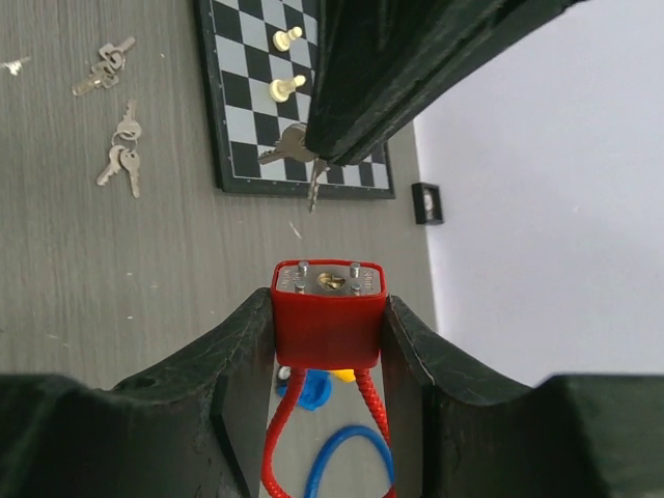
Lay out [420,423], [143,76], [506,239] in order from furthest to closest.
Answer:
[506,239] > [143,76] > [420,423]

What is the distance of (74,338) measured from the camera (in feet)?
1.061

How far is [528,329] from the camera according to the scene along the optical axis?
2.288ft

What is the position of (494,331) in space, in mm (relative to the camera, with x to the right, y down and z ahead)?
(267, 136, 731)

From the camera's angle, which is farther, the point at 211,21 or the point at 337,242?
the point at 337,242

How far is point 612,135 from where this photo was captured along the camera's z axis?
2.060ft

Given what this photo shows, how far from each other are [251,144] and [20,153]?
0.658 feet

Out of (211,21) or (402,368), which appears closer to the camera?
(402,368)

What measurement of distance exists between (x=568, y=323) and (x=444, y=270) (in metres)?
0.212

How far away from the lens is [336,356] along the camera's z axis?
0.138 metres

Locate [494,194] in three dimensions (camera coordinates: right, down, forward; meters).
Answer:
(0.267, -0.089, 0.733)

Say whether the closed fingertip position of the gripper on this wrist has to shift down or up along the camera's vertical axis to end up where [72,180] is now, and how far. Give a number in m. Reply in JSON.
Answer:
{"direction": "up", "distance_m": 0.069}

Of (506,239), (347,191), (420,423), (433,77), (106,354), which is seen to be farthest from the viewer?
(506,239)

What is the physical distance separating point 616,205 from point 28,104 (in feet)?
2.270

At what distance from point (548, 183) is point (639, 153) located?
4.81 inches

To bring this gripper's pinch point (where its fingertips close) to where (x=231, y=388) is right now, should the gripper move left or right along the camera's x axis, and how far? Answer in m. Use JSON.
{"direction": "left", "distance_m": 0.017}

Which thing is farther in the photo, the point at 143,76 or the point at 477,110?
the point at 477,110

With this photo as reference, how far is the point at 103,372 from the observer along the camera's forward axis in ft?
1.100

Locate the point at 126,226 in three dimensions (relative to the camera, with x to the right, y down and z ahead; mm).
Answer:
(-167, -18, 364)

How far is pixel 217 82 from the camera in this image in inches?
16.99

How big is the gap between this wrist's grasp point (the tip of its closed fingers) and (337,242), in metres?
0.428

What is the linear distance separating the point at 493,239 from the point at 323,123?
65.2 cm

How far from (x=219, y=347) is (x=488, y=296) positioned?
0.704m

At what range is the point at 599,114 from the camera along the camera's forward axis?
0.639 metres

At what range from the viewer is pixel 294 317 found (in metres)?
0.131

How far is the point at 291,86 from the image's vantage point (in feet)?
1.556

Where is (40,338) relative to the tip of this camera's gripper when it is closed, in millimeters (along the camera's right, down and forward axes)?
(-198, 44, 157)
